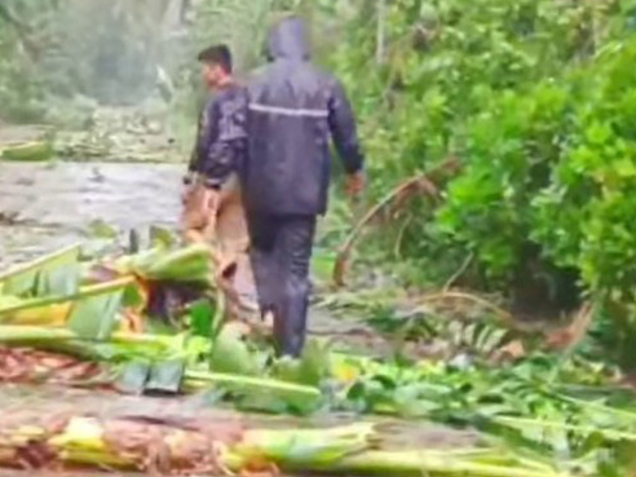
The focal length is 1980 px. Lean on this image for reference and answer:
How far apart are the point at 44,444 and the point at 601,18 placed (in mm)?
7846

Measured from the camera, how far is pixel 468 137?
12.3 m

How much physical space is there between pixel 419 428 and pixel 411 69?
24.7 feet

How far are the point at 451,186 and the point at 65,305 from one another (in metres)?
3.71

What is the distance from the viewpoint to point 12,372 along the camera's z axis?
8.26m

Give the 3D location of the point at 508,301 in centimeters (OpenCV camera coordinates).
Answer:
(114, 38, 1200)

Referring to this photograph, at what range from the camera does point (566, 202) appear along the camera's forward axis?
997 cm

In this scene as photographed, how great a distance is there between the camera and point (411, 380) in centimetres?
824

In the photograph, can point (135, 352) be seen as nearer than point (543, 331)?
Yes

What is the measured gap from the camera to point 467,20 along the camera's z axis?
14.3 meters

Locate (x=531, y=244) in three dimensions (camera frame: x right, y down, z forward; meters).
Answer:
(1.23, 0.04, 11.56)

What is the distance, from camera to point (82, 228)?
18.4 metres

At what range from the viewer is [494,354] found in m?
10.2

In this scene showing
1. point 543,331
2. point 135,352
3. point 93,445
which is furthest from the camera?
point 543,331

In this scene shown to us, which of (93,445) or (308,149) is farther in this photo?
(308,149)

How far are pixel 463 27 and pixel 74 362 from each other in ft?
21.7

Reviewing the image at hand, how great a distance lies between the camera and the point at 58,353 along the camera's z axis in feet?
27.5

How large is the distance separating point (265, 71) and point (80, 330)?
1.75 meters

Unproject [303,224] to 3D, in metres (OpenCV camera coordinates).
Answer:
(-0.07, -0.07, 9.40)

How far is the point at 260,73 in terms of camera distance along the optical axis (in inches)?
372

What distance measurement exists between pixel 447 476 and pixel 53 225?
12690mm

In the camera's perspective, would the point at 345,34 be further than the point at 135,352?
Yes

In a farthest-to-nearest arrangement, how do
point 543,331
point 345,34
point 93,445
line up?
point 345,34, point 543,331, point 93,445
